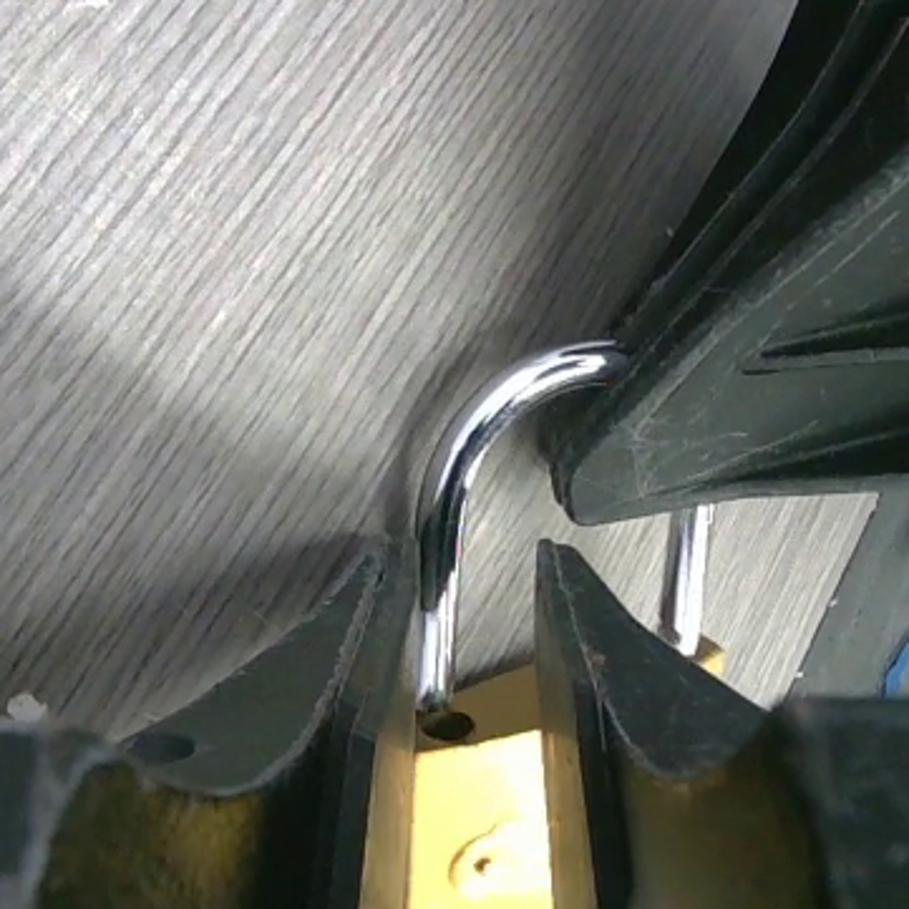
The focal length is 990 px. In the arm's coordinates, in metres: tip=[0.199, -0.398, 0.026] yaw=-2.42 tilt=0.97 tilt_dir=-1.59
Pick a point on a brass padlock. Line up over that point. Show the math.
Brass padlock: pixel (482, 852)
Where the gripper would land: (452, 548)
Offset right in the picture: about -0.001 m
Offset up in the picture: about -0.050 m
Picture right, in the arm's axes = (cos(yaw), sin(yaw)) = (cos(-2.42), sin(-2.42)) = (-0.751, -0.661)
Picture up, in the arm's axes = (-sin(yaw), cos(yaw)) = (0.661, -0.751)
Move = offset right * picture right + offset up * picture up = -0.001 * (-0.751, -0.661) + (-0.050) * (0.661, -0.751) = (-0.032, 0.038) m
Goal = tip + move = (0.199, -0.398) + (-0.032, 0.038) = (0.167, -0.360) m
Distance to move = sqrt((-0.032)^2 + 0.038^2) = 0.050 m
Lined up before the move (within 0.02 m)? 0.050 >= 0.02, so no
